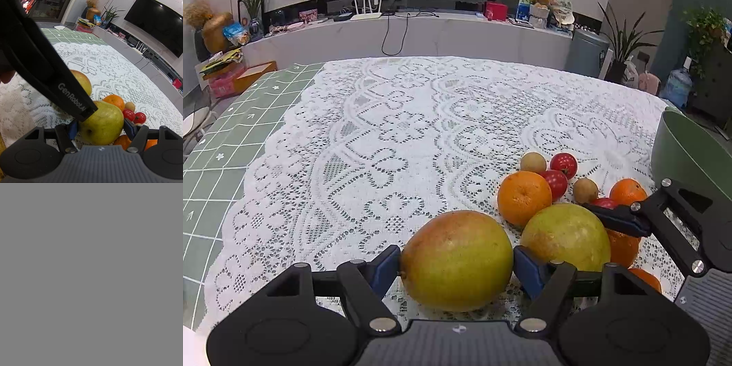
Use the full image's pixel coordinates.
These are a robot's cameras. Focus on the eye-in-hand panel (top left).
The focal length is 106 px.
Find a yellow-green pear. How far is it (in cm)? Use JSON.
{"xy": [103, 123], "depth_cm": 11.2}
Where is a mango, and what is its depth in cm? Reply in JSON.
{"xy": [82, 80], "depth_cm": 15.6}
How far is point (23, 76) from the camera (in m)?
0.044
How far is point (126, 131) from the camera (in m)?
0.117
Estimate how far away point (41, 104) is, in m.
0.153
